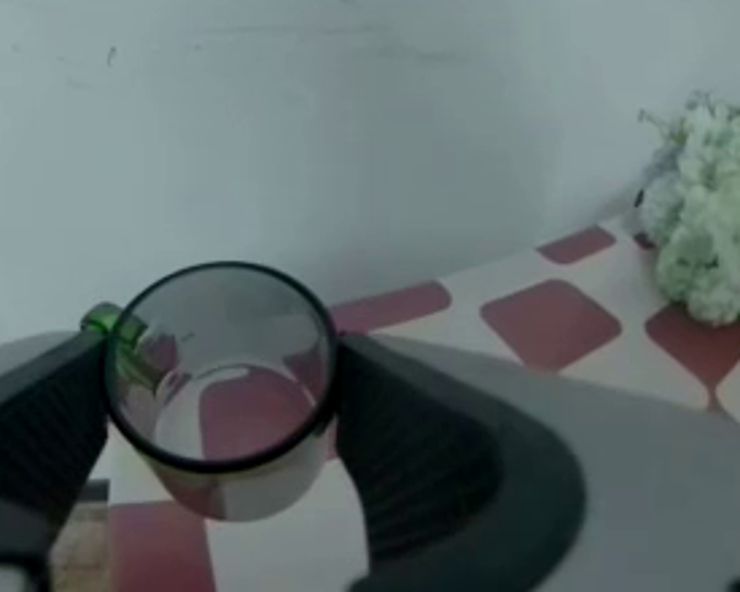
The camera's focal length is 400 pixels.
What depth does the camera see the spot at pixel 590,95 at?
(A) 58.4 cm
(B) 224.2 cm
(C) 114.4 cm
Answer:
(A) 58.4 cm
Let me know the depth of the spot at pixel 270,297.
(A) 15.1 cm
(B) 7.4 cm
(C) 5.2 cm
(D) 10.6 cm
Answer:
(D) 10.6 cm
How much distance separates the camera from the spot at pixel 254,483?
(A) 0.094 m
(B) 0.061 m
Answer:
(A) 0.094 m
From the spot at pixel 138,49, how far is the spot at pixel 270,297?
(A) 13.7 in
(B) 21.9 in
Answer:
(A) 13.7 in
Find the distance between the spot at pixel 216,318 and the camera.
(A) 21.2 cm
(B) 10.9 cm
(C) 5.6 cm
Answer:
(B) 10.9 cm
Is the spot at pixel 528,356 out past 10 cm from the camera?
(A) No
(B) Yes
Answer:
(B) Yes
